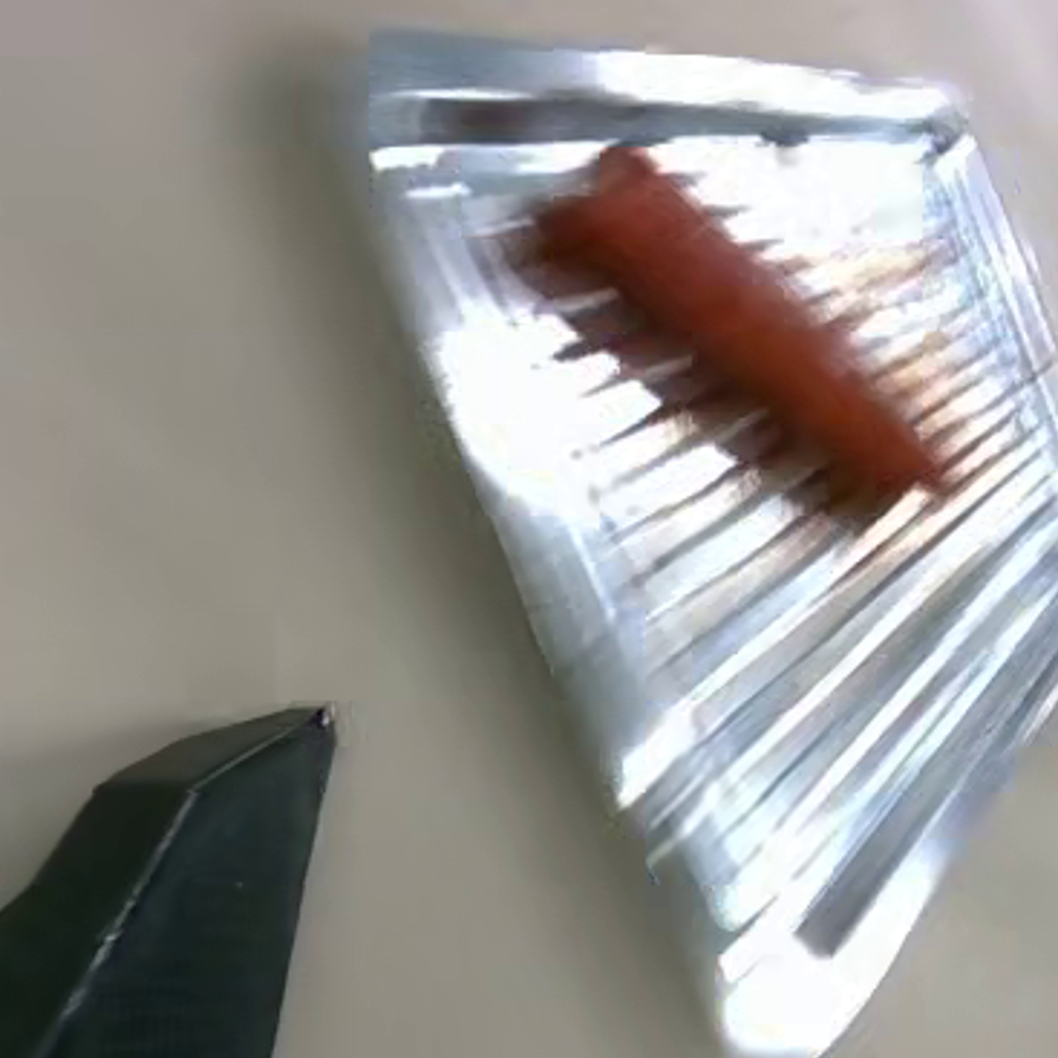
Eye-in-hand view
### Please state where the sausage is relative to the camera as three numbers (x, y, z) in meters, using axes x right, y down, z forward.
-0.001, -0.056, 0.148

